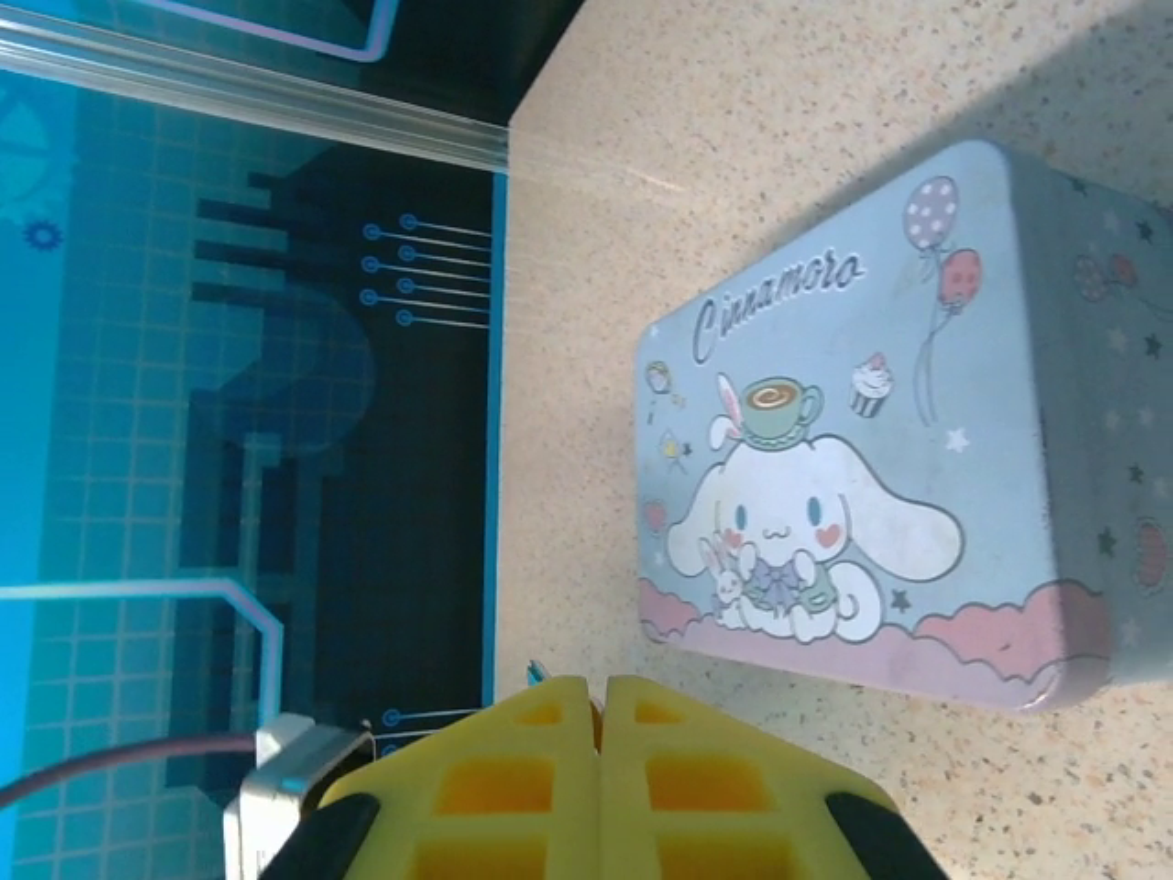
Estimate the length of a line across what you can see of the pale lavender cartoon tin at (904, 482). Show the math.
True span ≈ 12.7 cm
Edges: (904, 175), (904, 690)
Span in the image = 690 − 175 = 515 px
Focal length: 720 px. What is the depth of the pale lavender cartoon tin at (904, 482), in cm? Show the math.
Distance = focal length × true span ÷ span in the image = 720 × 12.7 ÷ 515 = 17.8 cm
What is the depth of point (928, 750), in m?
0.251
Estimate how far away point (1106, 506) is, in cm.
15.2
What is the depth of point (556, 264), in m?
0.619
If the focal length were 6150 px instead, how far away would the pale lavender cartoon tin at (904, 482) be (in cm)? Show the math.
Distance = focal length × true span ÷ span in the image = 6150 × 12.7 ÷ 515 = 151.7 cm
